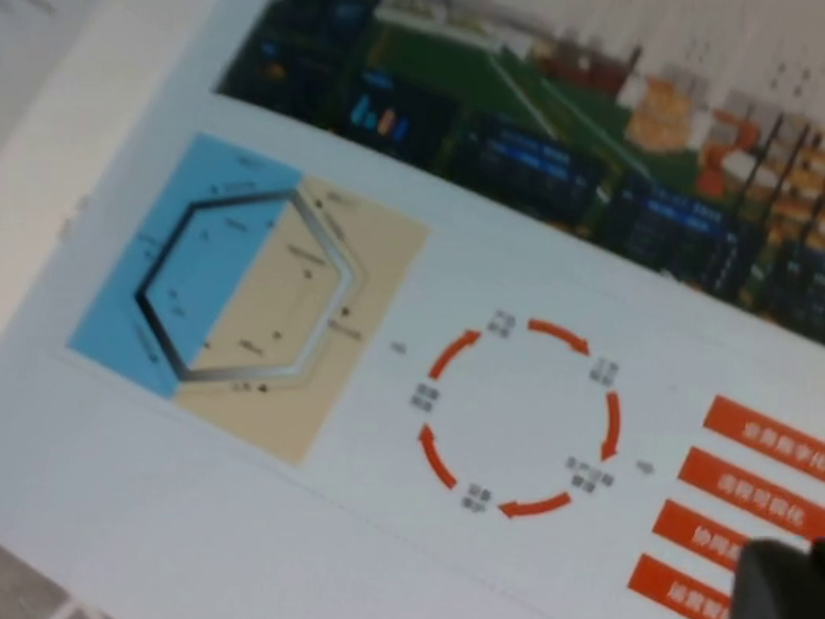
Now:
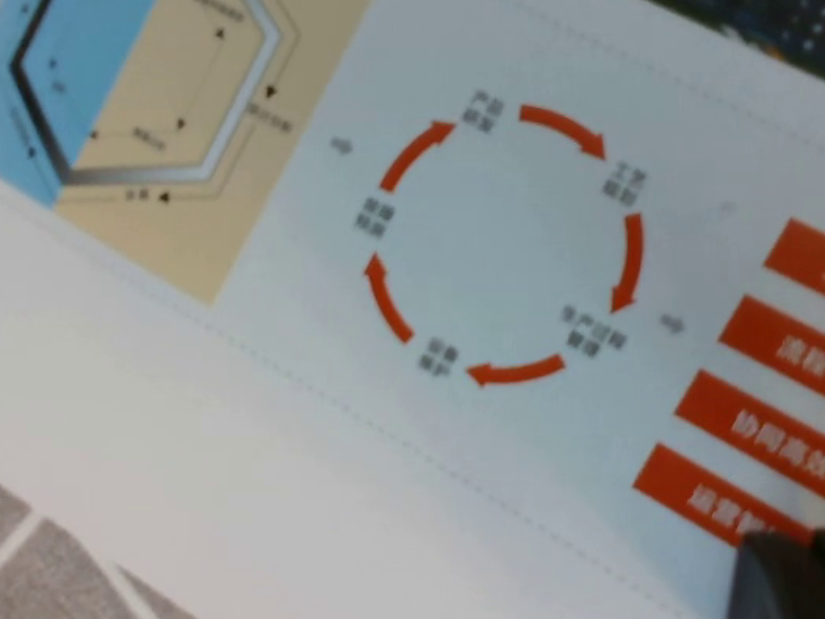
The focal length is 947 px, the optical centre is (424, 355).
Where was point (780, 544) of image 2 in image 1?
on the gripper
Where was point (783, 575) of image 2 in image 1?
on the gripper
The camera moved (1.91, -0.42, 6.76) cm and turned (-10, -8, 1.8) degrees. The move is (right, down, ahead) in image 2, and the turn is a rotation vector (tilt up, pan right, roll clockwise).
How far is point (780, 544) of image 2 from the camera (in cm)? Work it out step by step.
Match in image 1: it moves with the camera, so can't triangulate
Depth by eye ≈ 11.3 cm
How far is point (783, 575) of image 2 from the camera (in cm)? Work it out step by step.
Match in image 1: it moves with the camera, so can't triangulate
Depth by eye ≈ 10.3 cm
